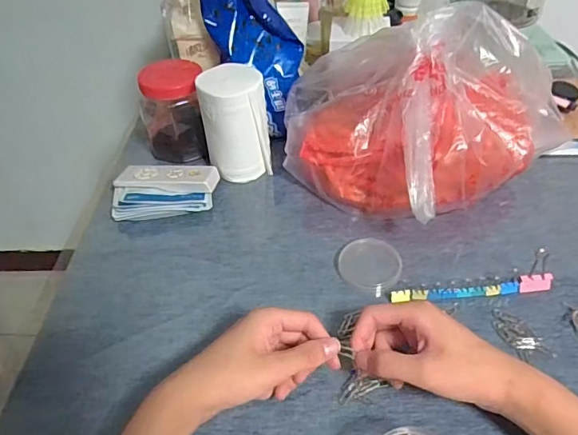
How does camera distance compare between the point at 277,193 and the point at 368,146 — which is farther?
the point at 277,193

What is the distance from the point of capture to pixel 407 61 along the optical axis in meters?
0.53

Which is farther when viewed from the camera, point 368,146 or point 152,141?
point 152,141

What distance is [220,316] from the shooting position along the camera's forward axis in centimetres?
49.2

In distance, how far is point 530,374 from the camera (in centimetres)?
36.1

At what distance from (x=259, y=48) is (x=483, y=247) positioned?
0.40 m

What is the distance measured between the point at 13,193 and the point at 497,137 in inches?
60.93

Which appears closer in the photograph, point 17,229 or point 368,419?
point 368,419

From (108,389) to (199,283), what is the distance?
0.14 metres

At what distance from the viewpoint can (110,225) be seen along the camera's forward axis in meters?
0.59

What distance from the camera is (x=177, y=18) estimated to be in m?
0.67

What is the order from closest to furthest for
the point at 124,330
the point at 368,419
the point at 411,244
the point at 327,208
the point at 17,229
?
the point at 368,419
the point at 124,330
the point at 411,244
the point at 327,208
the point at 17,229

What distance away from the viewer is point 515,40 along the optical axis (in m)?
0.54

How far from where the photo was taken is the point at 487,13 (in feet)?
1.75

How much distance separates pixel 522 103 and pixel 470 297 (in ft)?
0.81

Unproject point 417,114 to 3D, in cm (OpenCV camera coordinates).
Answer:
(13.8, -11.1, 50.8)

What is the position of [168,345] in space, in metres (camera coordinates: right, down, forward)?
(-0.120, 0.127, 0.467)

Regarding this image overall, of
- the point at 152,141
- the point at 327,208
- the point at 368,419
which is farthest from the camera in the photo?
the point at 152,141

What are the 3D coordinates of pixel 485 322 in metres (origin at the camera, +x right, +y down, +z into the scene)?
(0.196, 0.105, 0.469)

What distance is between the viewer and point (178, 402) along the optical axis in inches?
13.97

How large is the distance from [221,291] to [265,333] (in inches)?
5.09

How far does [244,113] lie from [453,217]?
0.29 m

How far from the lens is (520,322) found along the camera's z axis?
18.35 inches
